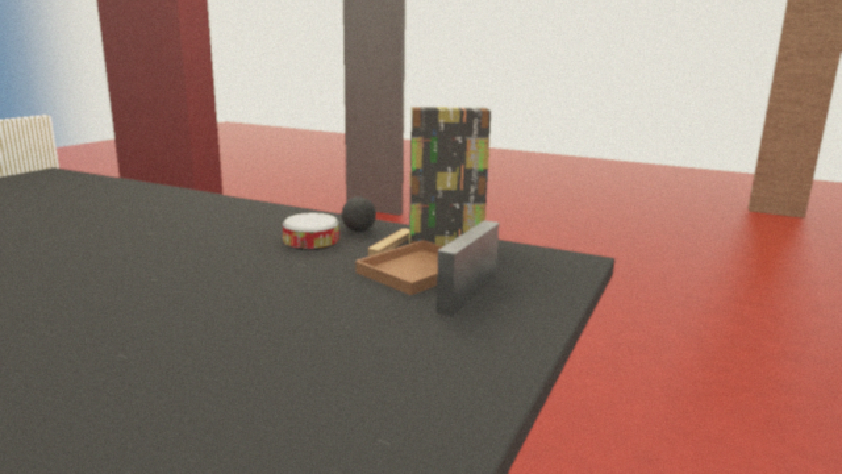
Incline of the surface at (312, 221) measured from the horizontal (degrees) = 1
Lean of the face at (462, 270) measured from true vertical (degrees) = 0
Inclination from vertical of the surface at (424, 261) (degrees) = 90
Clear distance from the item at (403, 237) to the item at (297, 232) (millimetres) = 65
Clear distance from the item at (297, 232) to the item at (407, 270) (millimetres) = 103
